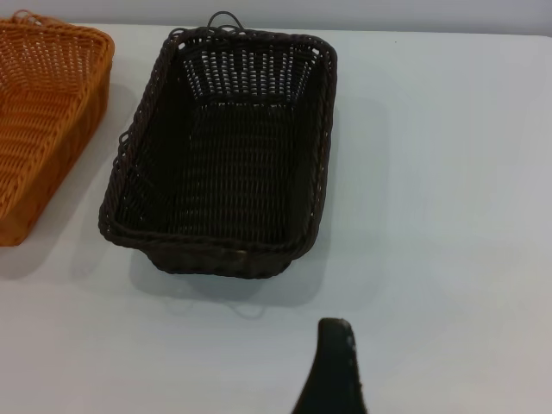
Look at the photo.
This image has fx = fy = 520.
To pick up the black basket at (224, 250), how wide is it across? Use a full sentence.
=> The black basket at (224, 250) is roughly 208 millimetres across.
